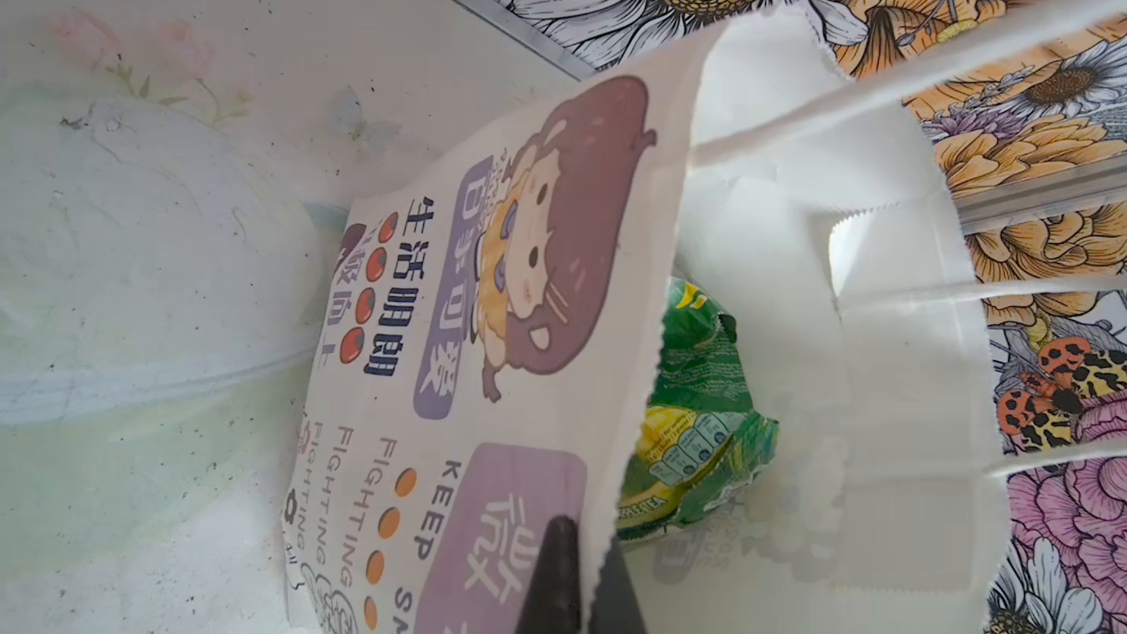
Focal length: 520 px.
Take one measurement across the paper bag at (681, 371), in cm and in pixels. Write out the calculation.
Real size ≈ 28.9 cm
Edge pixels: (312, 376), (989, 368)
Size in the image = √((989 − 312)² + (376 − 368)²) = 677 px
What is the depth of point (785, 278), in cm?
24.9
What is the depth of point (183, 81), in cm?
27.0
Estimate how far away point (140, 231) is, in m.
0.246
